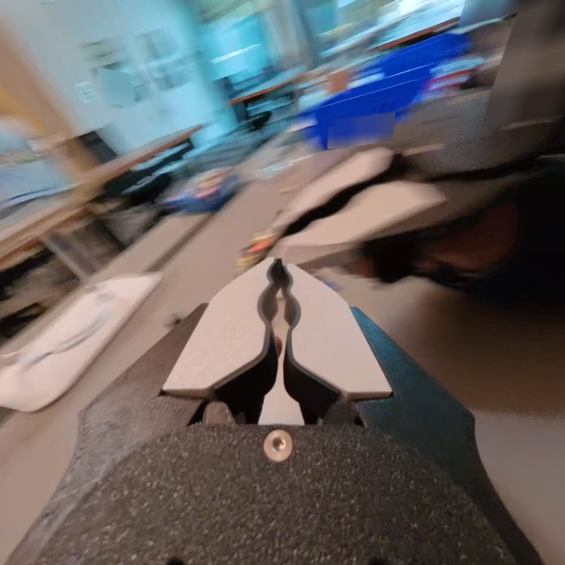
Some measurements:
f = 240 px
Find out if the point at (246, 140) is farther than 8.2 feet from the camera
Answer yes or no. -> Yes.
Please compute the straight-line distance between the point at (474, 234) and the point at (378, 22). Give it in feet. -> 18.2
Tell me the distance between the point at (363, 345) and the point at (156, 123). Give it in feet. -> 19.6
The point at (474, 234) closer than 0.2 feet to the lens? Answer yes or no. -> No.
